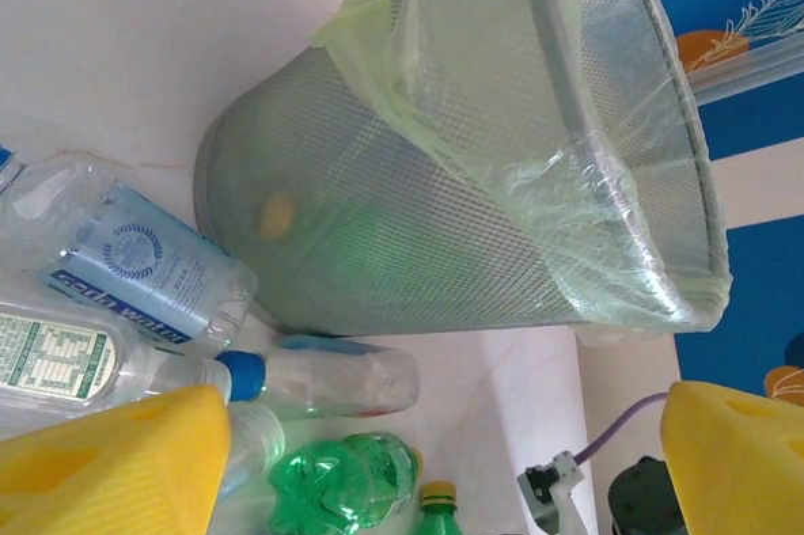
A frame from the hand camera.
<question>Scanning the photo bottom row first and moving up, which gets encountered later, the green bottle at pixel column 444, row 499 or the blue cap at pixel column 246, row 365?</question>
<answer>the blue cap</answer>
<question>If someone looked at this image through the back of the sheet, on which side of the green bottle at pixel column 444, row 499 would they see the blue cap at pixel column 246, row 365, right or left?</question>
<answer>right</answer>
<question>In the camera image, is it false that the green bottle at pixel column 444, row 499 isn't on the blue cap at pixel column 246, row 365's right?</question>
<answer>yes</answer>
